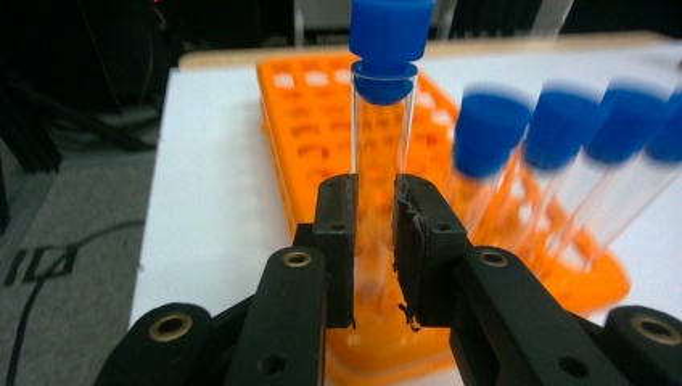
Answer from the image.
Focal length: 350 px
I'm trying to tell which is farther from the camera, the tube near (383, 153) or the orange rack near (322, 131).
The orange rack.
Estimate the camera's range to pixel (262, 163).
256 millimeters.
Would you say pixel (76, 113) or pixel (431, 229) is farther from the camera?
Pixel (76, 113).
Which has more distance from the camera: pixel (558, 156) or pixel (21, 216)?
Pixel (21, 216).
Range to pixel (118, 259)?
937 millimeters.
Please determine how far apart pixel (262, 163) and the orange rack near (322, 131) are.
70 millimeters.
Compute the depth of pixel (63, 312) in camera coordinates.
819 millimeters.
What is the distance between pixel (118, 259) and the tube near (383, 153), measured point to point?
1073 millimeters.
